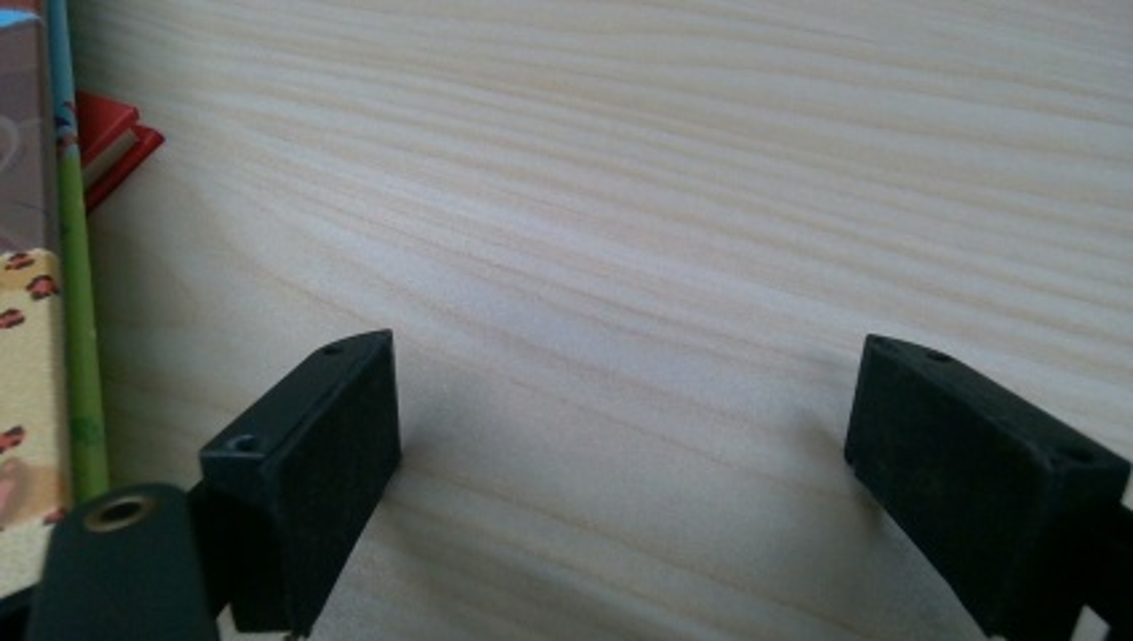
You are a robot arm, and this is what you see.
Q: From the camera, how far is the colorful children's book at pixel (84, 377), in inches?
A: 3.2 in.
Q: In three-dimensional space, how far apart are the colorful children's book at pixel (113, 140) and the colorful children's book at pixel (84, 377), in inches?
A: 2.9 in.
